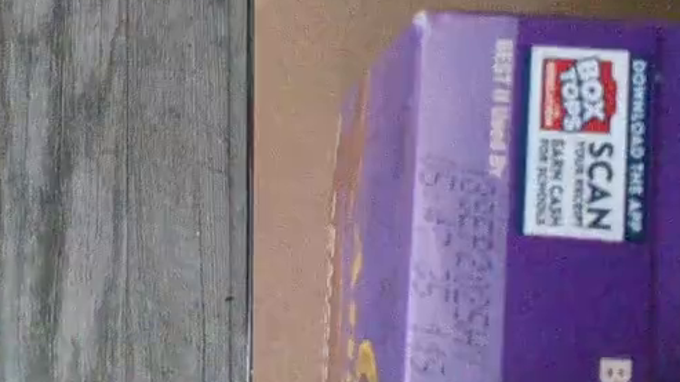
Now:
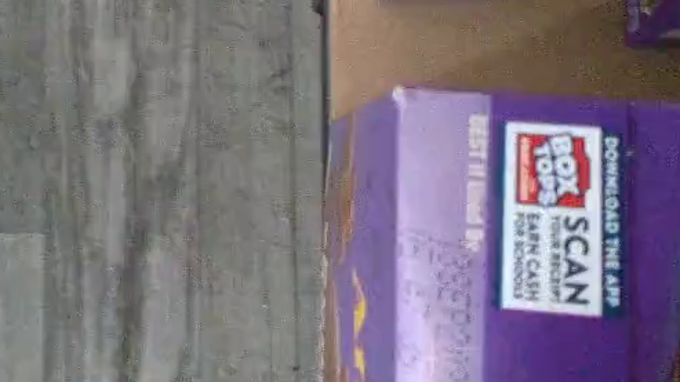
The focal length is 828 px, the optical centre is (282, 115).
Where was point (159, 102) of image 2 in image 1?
[85, 15]
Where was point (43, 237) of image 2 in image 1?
out of view
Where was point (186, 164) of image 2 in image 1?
[114, 82]
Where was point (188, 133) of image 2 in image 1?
[116, 48]
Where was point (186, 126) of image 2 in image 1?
[115, 40]
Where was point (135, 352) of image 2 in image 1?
[59, 281]
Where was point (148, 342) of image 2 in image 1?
[72, 271]
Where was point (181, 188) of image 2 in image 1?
[108, 107]
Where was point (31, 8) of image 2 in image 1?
out of view
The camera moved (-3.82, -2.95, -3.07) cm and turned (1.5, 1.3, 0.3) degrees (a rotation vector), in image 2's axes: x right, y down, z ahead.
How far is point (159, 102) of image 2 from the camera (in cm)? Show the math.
Match in image 1: (85, 15)
Lens distortion: small
Corrected for the turn = (85, 15) rotated by (-1.5, -1.3, -0.3) degrees = (65, 38)
Disparity in x = 65 - 159 = -94 px
Pixels from centre = 65 - 282 = -217 px
Depth = (focal length * move right - pixels from centre * move ahead) / disparity = (828 * (-3.82) - (-217) * (-3.07)) / (-94) = (-3162.96 - 666.19) / (-94) = -3829.15 / (-94) = 40.7 cm
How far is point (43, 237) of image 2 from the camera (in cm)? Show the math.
Match in image 1: out of view, so can't triangulate
Depth by eye: about 40.8 cm
